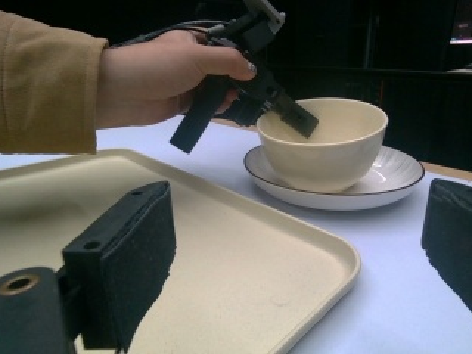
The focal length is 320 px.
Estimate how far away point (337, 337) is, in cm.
16.5
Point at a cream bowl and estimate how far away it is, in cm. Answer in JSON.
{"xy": [320, 162], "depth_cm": 28.1}
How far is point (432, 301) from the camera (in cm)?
18.9
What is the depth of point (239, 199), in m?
0.285
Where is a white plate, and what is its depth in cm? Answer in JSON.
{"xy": [396, 173], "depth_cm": 34.3}
